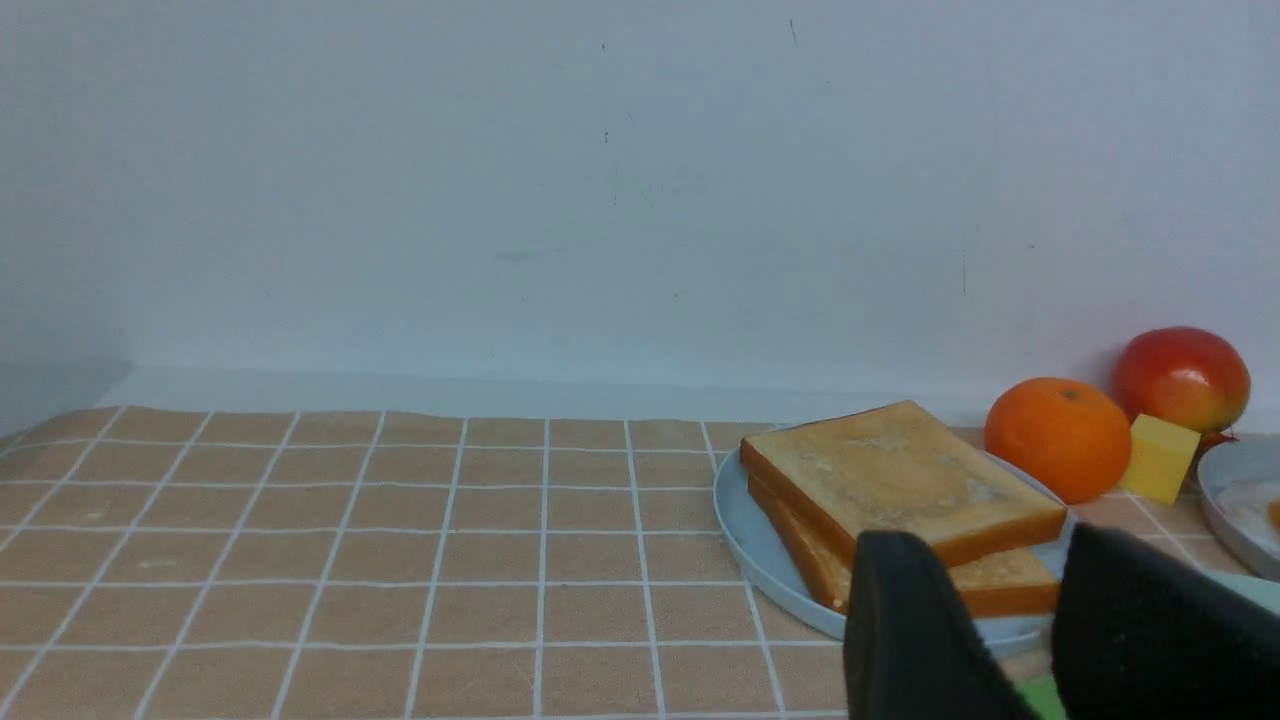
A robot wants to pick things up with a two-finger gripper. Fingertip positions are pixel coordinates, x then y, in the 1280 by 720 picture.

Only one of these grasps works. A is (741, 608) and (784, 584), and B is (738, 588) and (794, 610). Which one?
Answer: A

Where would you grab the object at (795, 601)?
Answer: [[700, 549], [840, 647]]

